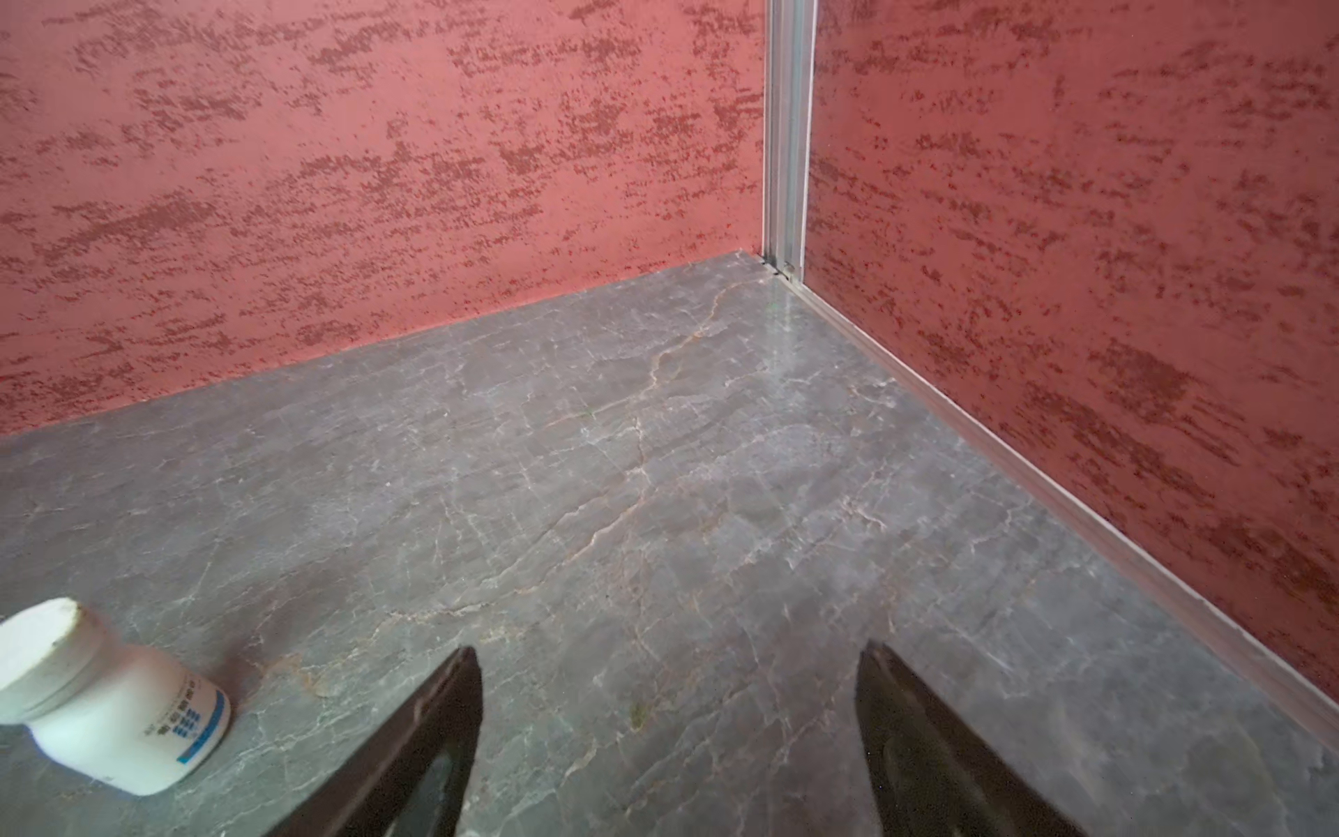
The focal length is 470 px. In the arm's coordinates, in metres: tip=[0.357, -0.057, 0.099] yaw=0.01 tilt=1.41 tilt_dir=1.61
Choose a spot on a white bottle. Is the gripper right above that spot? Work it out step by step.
White bottle: at (118, 713)
Where the gripper would land: (701, 828)
Offset right in the image ≈ -0.190 m
Offset up in the image ≈ 0.026 m
Image right, in the arm's axes = (cos(yaw), sin(yaw)) = (cos(0.01), sin(0.01)) = (1.000, 0.010)
Image up, in the arm's axes = (-sin(yaw), cos(yaw)) = (-0.010, 1.000)
Move = offset right × image right + offset up × image up = -0.190 × (1.000, 0.010) + 0.026 × (-0.010, 1.000) = (-0.190, 0.024) m
Goal = tip + move = (0.357, -0.057) + (-0.190, 0.024) = (0.167, -0.033) m
Distance to move = √((-0.190)² + 0.024²) = 0.192 m
Lined up (within 0.02 m)? 0.192 ≥ 0.02, so no
